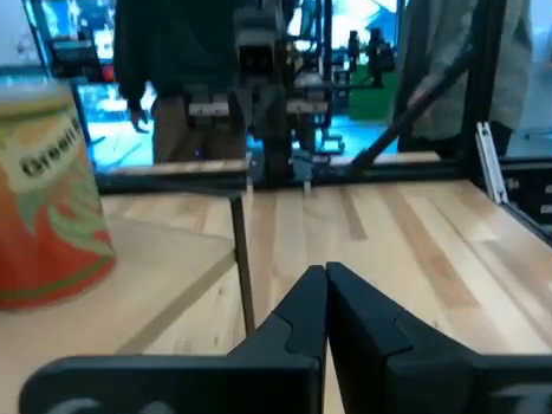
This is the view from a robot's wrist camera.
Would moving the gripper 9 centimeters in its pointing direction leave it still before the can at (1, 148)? no
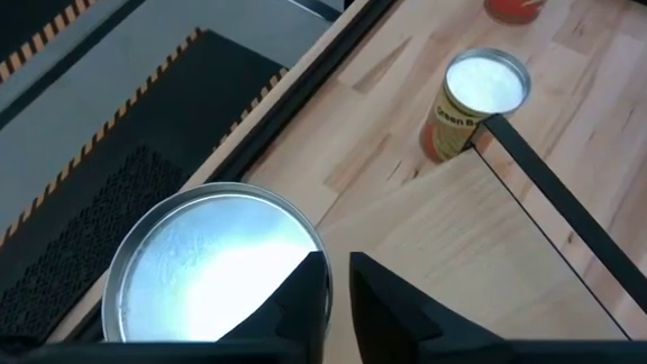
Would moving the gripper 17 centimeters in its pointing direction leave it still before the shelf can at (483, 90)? yes
